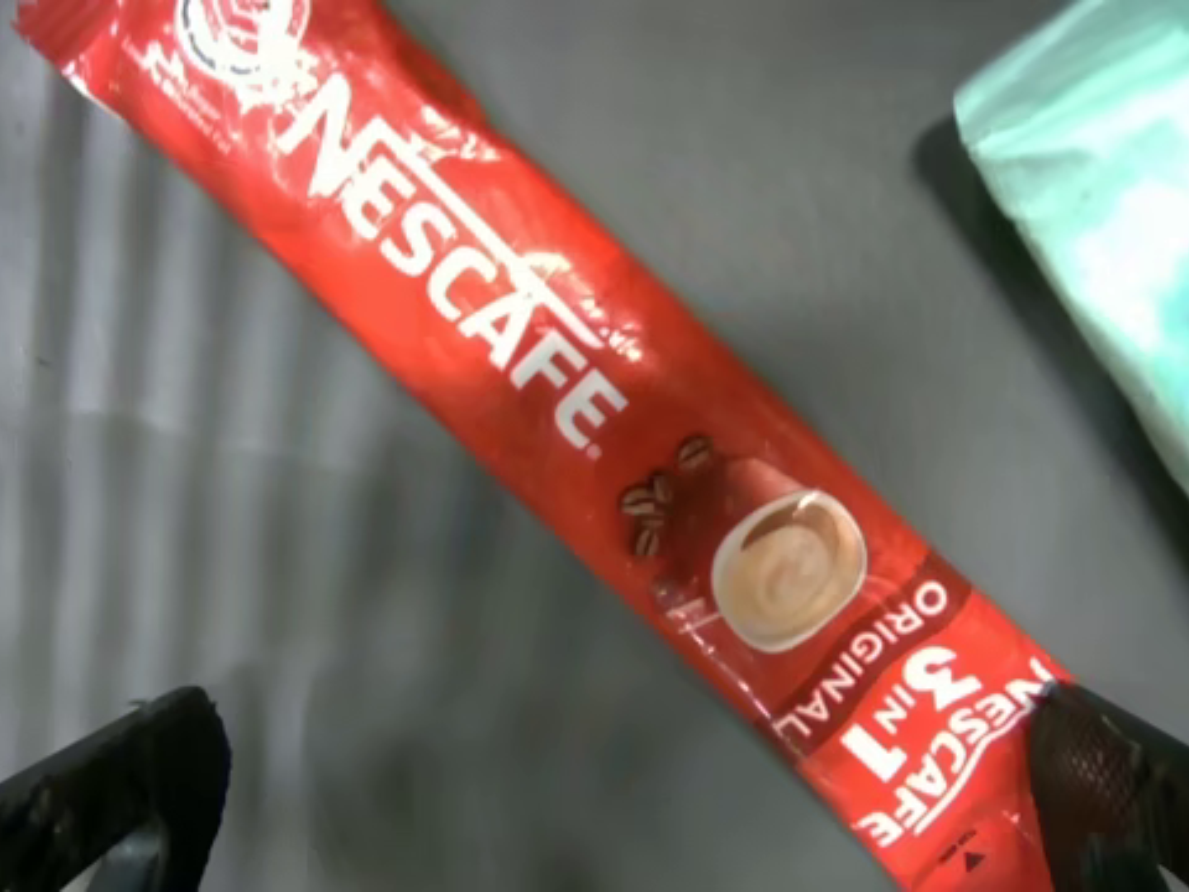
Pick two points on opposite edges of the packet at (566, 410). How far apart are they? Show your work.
True span ~ 2.9 cm
Edges: (504, 476), (674, 300)
Span in the image = sqrt((674 - 504)**2 + (476 - 300)**2) = 245 px
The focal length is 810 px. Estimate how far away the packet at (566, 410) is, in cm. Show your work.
Distance = focal length * true span / span in the image = 810 * 2.9 / 245 = 9.6 cm
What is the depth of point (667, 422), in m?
0.094
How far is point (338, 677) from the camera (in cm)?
10.8
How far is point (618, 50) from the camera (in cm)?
9.1
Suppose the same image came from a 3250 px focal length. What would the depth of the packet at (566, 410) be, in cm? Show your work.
Distance = focal length * true span / span in the image = 3250 * 2.9 / 245 = 38.5 cm
